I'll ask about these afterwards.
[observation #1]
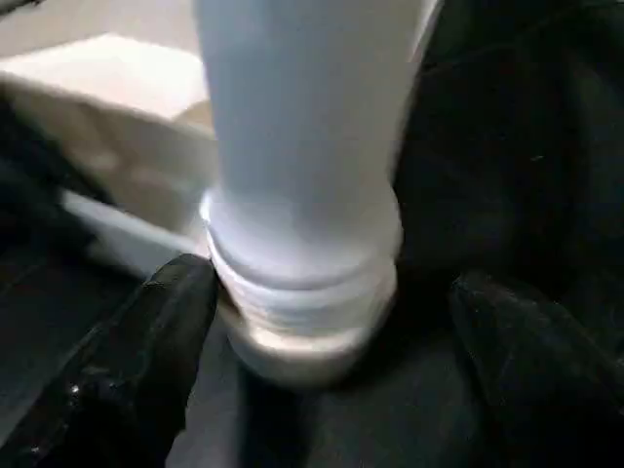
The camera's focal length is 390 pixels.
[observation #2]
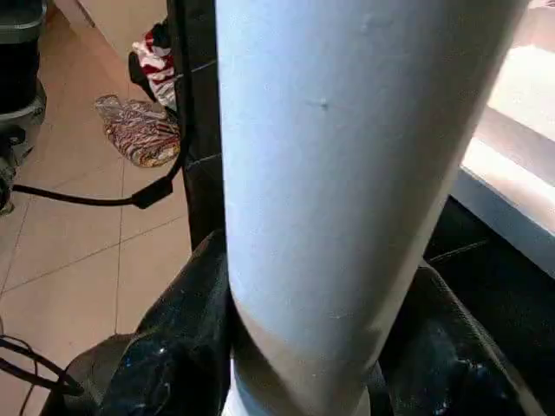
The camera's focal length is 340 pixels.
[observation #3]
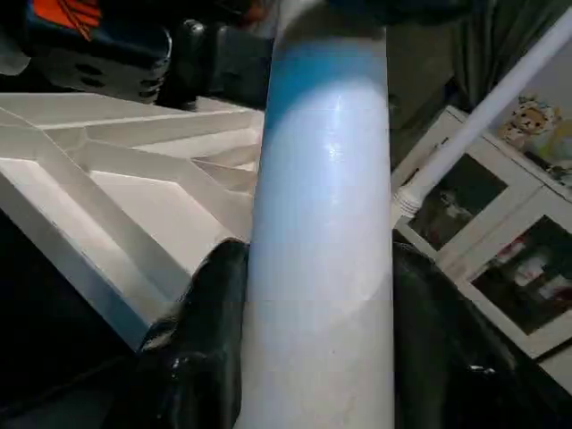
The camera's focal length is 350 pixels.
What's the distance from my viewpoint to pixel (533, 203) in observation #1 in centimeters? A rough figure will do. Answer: 19 cm
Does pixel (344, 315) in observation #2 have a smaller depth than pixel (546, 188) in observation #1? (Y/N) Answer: Y
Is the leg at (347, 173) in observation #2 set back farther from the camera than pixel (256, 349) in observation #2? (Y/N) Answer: N
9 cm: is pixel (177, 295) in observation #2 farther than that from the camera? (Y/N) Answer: N
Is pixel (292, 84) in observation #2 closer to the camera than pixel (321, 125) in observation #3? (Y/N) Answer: Y
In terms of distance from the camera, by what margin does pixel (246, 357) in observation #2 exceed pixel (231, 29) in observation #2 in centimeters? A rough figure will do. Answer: 3 cm
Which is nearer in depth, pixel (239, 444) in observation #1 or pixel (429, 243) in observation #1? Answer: pixel (239, 444) in observation #1
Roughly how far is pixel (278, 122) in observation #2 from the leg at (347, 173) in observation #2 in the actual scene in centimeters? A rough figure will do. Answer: 1 cm
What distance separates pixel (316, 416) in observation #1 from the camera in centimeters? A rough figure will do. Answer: 13 cm
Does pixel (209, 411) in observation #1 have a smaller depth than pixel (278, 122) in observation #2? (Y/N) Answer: N
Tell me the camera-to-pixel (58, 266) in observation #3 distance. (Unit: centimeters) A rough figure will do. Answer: 26 cm
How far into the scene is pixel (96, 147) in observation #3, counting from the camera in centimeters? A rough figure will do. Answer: 34 cm
